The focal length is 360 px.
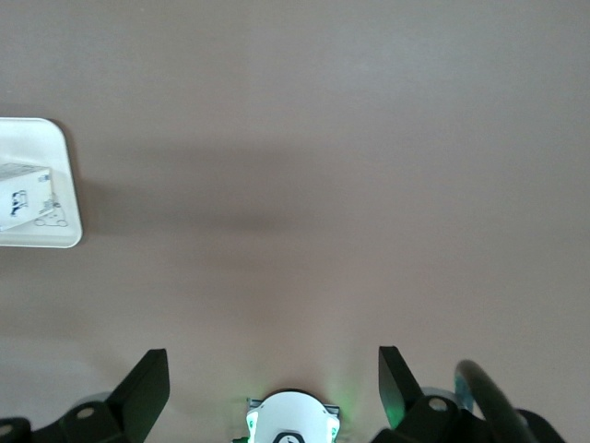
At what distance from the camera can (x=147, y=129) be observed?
0.557m

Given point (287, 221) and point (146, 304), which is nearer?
point (287, 221)

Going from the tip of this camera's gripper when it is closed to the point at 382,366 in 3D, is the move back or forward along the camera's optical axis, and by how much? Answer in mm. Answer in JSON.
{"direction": "back", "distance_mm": 19}

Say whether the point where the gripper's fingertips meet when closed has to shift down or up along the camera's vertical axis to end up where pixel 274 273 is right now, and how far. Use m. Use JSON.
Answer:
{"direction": "down", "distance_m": 0.028}

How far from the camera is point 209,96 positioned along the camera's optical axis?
53.5cm

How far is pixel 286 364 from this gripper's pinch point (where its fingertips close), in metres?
0.562

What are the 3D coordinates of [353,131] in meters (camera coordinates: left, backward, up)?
(-0.085, -0.537, 0.138)

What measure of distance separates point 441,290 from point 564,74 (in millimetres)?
366

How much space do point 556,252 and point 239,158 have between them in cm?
53.5

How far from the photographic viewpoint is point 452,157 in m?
0.539

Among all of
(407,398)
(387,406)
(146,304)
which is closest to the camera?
(407,398)

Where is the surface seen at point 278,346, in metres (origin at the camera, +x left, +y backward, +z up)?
(0.035, -0.672, -0.233)

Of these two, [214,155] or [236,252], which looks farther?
[236,252]

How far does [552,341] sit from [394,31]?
591 mm

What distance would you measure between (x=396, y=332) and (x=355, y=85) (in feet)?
1.409

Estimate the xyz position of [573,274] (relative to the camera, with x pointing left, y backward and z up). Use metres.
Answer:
(-0.459, -0.586, -0.085)

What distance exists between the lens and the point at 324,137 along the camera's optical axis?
54.3cm

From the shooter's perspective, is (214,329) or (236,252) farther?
(214,329)

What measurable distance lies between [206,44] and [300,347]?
0.533 meters

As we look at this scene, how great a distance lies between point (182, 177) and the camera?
578 millimetres

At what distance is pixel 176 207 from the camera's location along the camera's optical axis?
59.5cm

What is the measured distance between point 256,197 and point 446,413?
19.75 inches

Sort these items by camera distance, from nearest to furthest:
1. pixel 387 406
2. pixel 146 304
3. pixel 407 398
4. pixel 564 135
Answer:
pixel 407 398 < pixel 387 406 < pixel 564 135 < pixel 146 304

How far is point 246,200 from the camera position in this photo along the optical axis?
1.914ft

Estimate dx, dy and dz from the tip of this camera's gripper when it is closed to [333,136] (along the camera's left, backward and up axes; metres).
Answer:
(-0.065, -0.377, 0.191)

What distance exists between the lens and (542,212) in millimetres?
556

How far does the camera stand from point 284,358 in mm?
680
